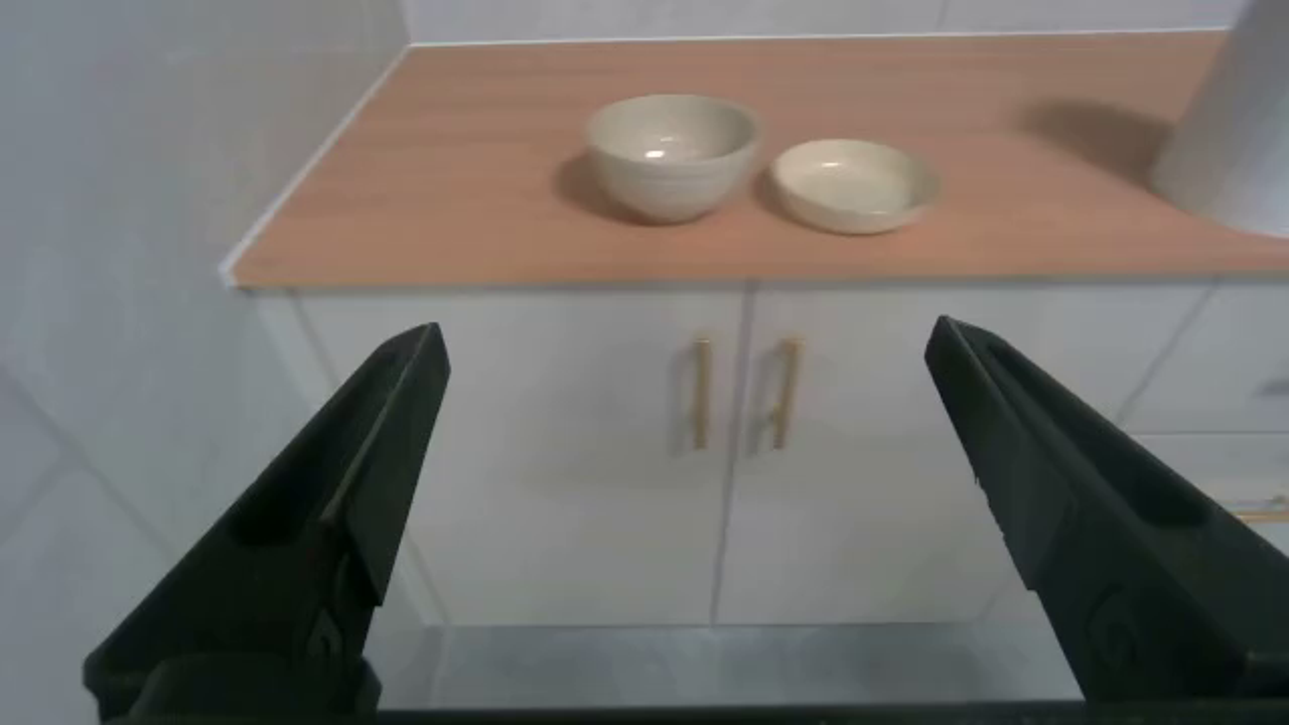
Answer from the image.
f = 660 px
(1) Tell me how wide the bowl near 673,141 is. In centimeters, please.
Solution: 11.9
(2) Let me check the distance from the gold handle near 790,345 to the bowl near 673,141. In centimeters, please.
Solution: 20.5
